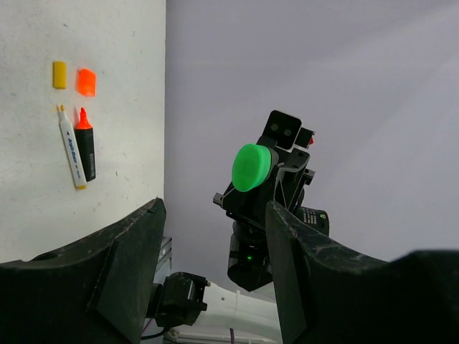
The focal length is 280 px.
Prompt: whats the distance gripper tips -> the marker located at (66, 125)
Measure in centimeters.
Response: 28.0 centimeters

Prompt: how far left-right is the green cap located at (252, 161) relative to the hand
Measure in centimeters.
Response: Right by 2.0 centimeters

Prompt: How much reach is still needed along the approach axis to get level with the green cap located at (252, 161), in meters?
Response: 0.017 meters

